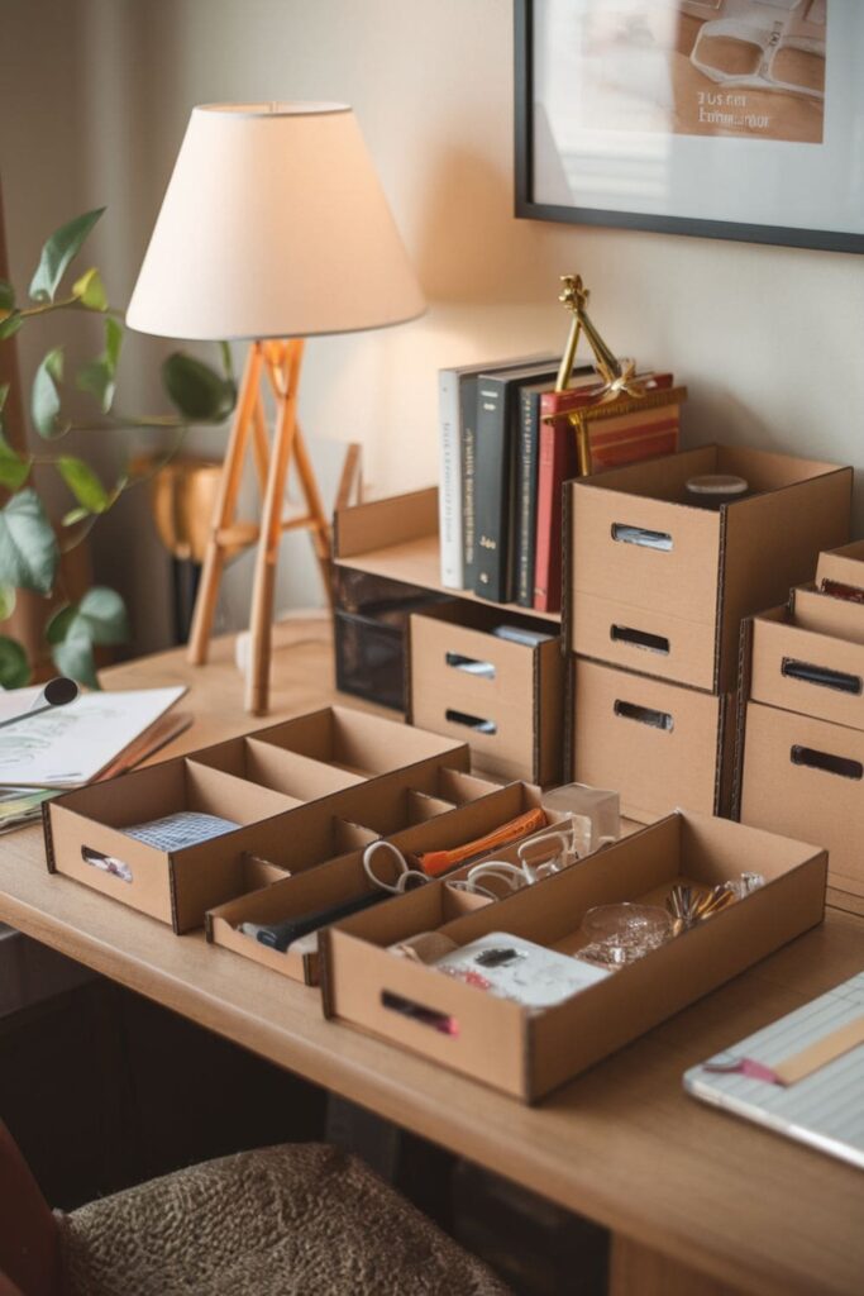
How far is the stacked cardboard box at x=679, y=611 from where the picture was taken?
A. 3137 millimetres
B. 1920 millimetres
B

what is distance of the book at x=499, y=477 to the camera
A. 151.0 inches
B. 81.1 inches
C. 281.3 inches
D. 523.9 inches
B

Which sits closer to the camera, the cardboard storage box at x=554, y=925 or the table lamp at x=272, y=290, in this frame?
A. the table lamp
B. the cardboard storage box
B

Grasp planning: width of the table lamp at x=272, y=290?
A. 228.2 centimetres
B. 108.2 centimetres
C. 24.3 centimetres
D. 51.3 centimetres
C

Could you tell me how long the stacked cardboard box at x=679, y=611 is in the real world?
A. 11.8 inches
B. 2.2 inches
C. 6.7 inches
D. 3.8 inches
A

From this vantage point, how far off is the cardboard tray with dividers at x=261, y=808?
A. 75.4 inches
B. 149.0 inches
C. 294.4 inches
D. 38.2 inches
A

